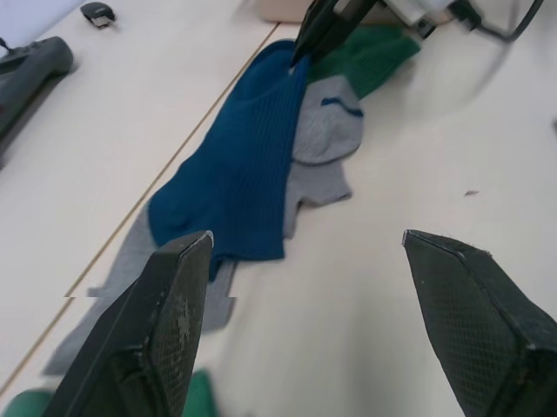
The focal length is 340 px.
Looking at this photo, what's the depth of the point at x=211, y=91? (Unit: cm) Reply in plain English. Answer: The point at x=211, y=91 lies at roughly 34.0 cm from the camera.
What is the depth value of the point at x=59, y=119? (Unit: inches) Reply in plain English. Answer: Relative to the camera, the point at x=59, y=119 sits at a depth of 15.1 in.
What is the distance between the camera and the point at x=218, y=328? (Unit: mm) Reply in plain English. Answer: The point at x=218, y=328 is at a depth of 198 mm.
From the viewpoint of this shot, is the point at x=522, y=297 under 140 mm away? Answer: Yes.
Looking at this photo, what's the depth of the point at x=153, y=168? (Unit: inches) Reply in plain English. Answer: The estimated depth of the point at x=153, y=168 from the camera is 11.6 in.
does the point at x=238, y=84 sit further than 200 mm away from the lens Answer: Yes.
